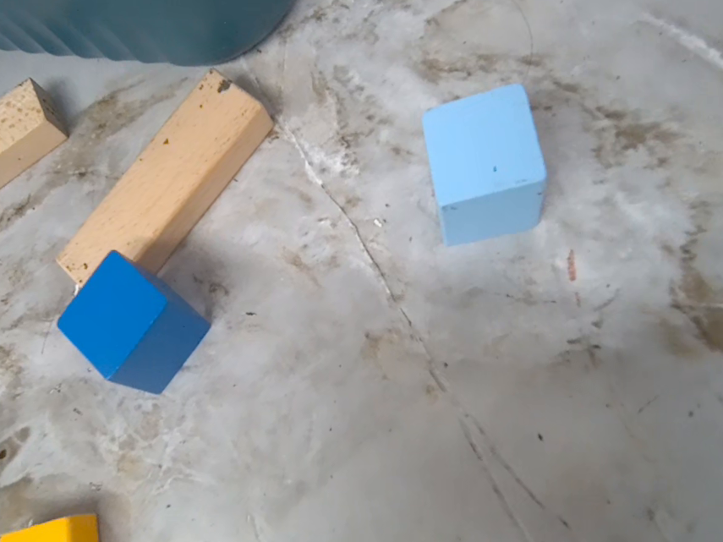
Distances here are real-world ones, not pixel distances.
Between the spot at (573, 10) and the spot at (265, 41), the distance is 0.113 meters.
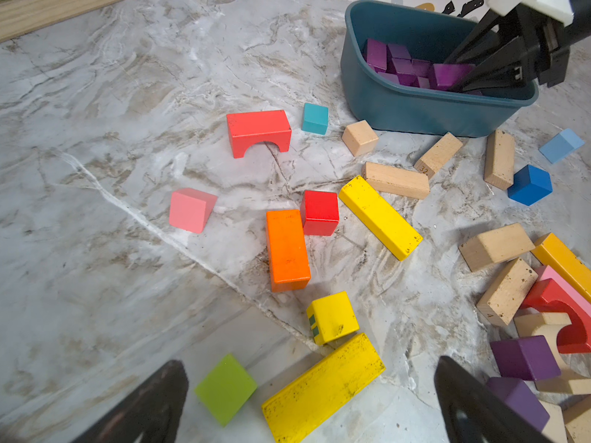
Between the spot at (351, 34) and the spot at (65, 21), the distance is 0.316 meters.
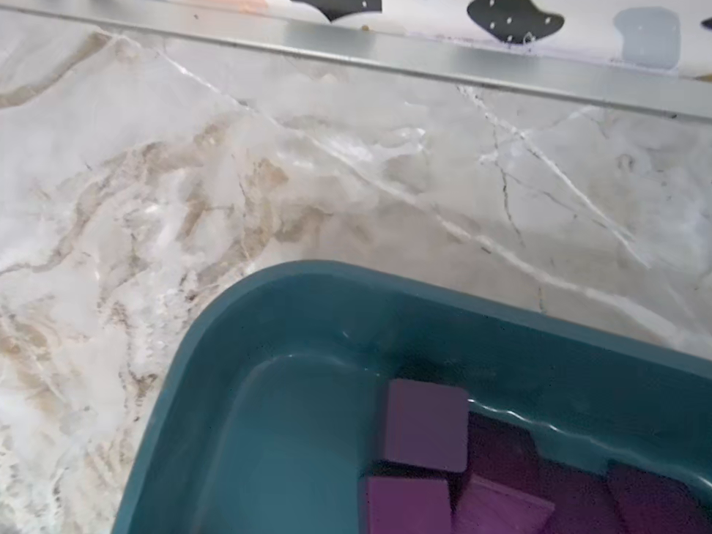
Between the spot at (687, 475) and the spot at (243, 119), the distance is 0.251 meters.
